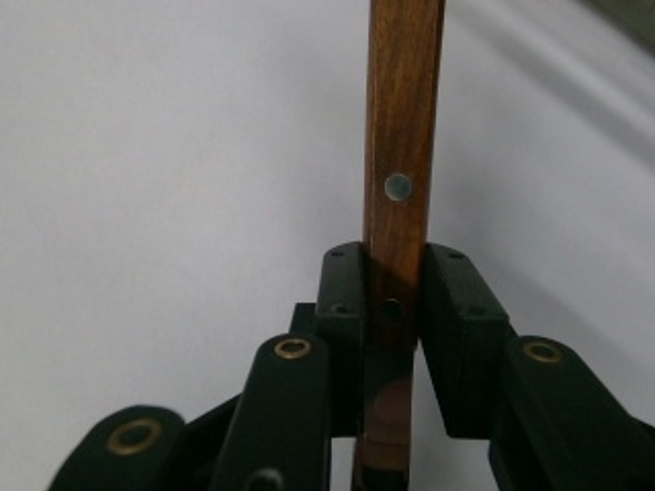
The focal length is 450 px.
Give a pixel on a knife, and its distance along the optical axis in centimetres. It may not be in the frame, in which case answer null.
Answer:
x=402, y=154, 8.1 cm
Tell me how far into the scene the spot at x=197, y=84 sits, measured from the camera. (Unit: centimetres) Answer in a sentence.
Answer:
The distance between the lens and the spot at x=197, y=84 is 15.4 cm.
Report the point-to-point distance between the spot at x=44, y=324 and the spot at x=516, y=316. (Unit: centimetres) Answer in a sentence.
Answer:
The distance separating the spot at x=44, y=324 and the spot at x=516, y=316 is roughly 14.9 cm.
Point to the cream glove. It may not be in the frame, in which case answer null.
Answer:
null
